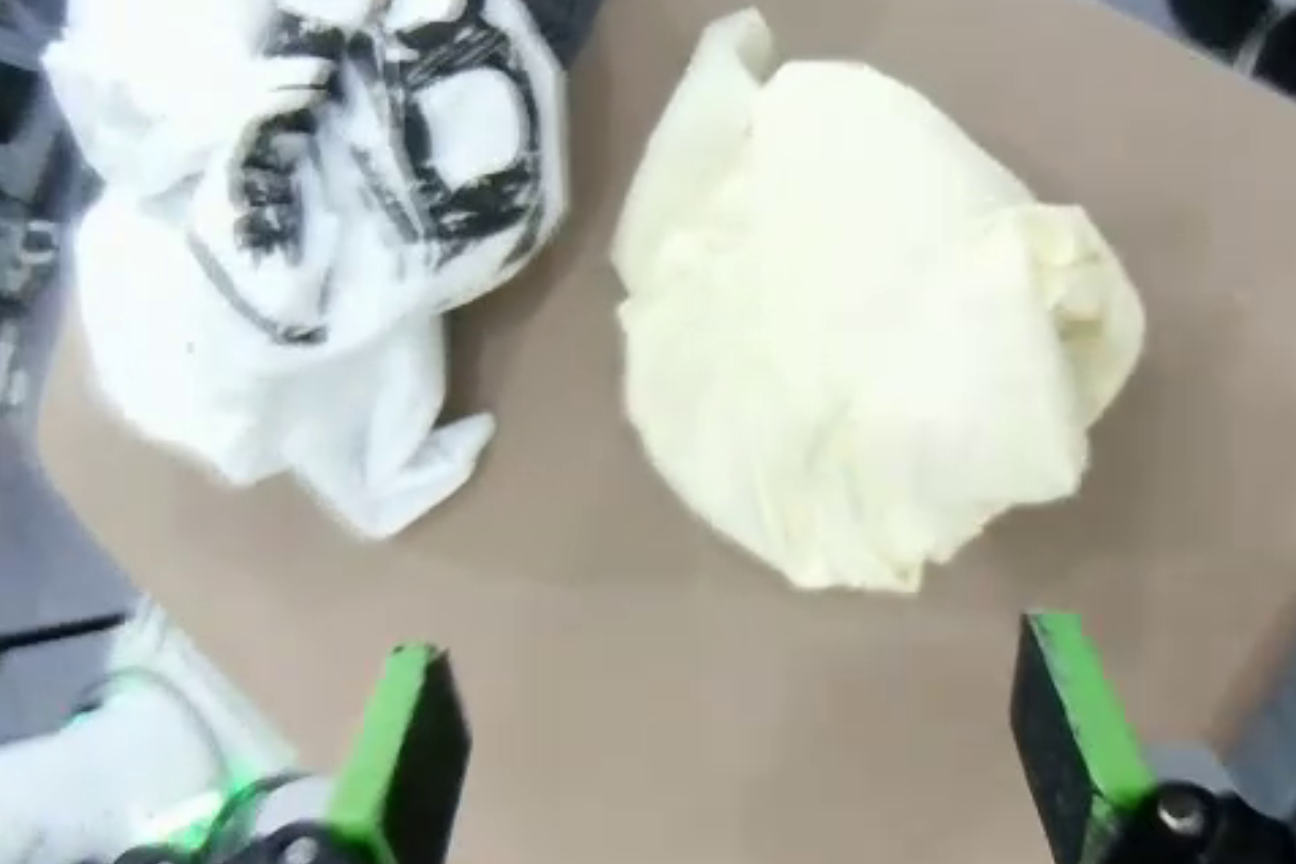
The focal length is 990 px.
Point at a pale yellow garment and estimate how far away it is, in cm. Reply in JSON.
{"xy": [881, 346], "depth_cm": 39.1}
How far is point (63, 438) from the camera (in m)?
0.638
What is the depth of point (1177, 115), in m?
0.416
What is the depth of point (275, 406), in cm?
38.4
